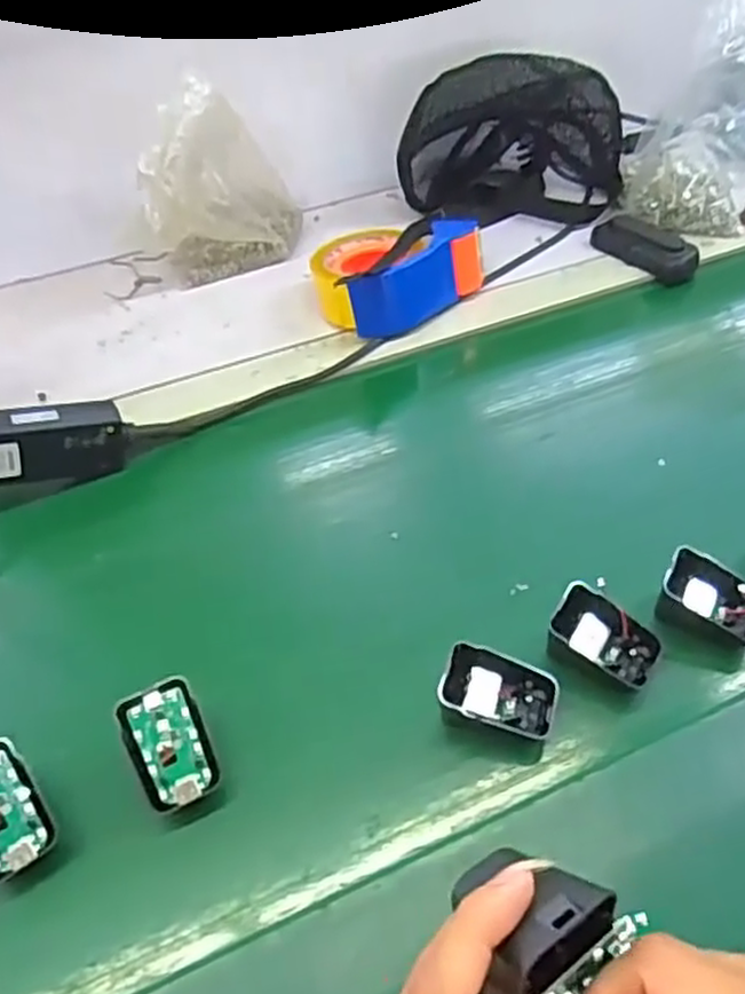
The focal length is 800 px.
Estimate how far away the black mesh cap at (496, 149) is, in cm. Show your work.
Edges: (399, 141), (623, 141)
Actual size ≈ 23.4 cm
Apparent size = 623 - 399 = 224 px
Distance from the camera = focal length · actual size / apparent size = 800 · 23.4 / 224 = 83.6 cm
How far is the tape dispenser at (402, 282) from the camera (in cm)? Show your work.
Edges: (317, 294), (482, 260)
Actual size ≈ 15.8 cm
Apparent size = √((482 - 317)² + (294 - 260)²) = 168 px
Distance from the camera = focal length · actual size / apparent size = 800 · 15.8 / 168 = 75.2 cm
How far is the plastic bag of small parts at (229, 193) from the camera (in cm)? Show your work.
Edges: (184, 81), (289, 256)
Actual size ≈ 19.6 cm
Apparent size = √((289 - 184)² + (256 - 81)²) = 204 px
Distance from the camera = focal length · actual size / apparent size = 800 · 19.6 / 204 = 76.9 cm
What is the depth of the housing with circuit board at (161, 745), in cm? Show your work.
Edges: (146, 689), (196, 802)
Actual size ≈ 7.0 cm
Apparent size = √((196 - 146)² + (802 - 689)²) = 124 px
Distance from the camera = focal length · actual size / apparent size = 800 · 7.0 / 124 = 45.2 cm
